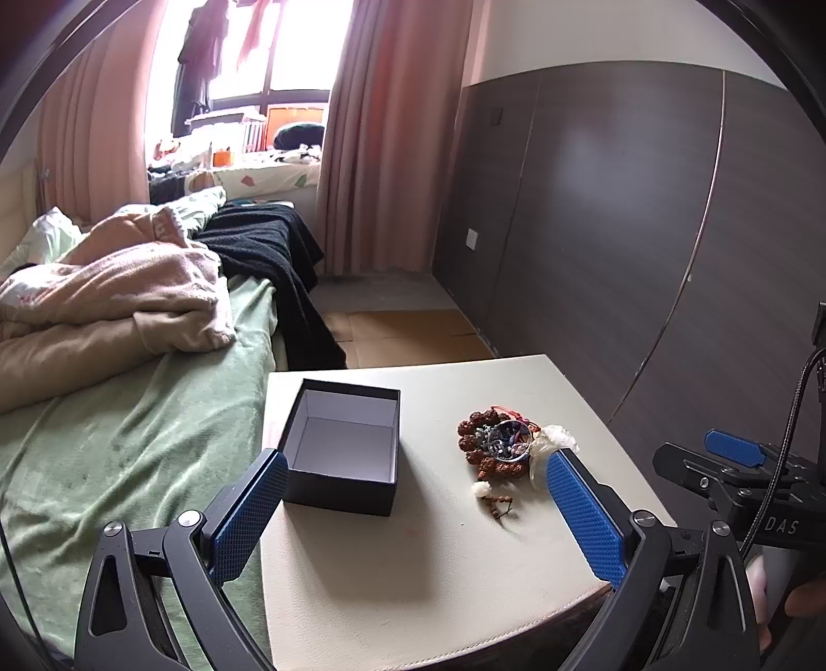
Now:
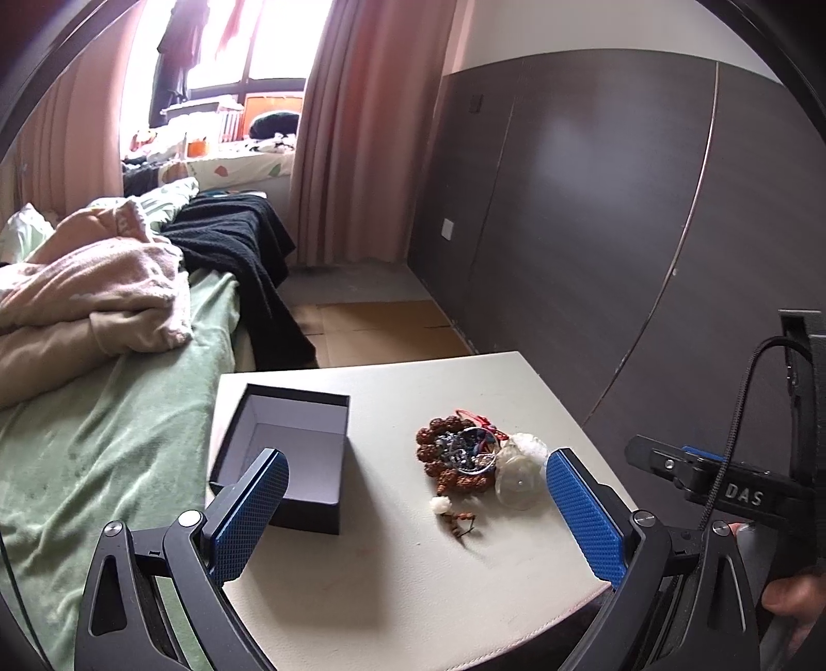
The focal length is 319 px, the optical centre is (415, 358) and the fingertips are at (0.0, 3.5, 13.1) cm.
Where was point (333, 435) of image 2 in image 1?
[381, 427]
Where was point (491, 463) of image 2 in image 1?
[525, 452]
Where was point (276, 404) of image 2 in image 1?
[330, 398]
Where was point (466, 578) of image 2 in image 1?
[505, 555]
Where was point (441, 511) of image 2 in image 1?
[481, 495]
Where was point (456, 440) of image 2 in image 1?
[493, 432]
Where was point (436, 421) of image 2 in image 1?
[476, 414]
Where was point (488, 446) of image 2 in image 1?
[522, 437]
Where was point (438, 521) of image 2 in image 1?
[479, 503]
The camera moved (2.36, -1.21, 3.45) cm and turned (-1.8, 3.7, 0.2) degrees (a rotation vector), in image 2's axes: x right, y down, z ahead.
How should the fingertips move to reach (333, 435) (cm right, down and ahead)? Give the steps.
Same point in image 1: (381, 427)
Lens distortion: too large to triangulate
Estimated depth ≈ 31.0 cm
Right of the camera ≈ -8.4 cm
Down from the camera ≈ 7.8 cm
Offset = (right, down, depth) - fingertips = (-8.4, 7.8, 31.0) - (0.0, 3.5, 13.1) = (-8.4, 4.3, 17.9) cm
Would the fingertips close on that exact spot? no
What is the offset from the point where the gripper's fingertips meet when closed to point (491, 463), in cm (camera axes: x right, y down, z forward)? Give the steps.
Same point in image 1: (525, 452)
Lens distortion: small
Without the rotation = (525, 452) rotated by (1.8, -3.7, -0.2) degrees = (502, 439)
Shift in y = 439 - 463 = -24 px
Pixels from centre = 439 - 358 = 81 px
Depth = (focal length × move down - pixels from centre × move ahead) / shift = (319 × (-1.21) - 81 × 3.45) / (-24) = (-385.99 - 279.45) / (-24) = -665.44 / (-24) = 27.7 cm
Right of the camera ≈ 7.0 cm
Down from the camera ≈ 9.7 cm
Offset = (right, down, depth) - fingertips = (7.0, 9.7, 27.7) - (0.0, 3.5, 13.1) = (7.0, 6.2, 14.6) cm
Would the fingertips close on that exact spot? no
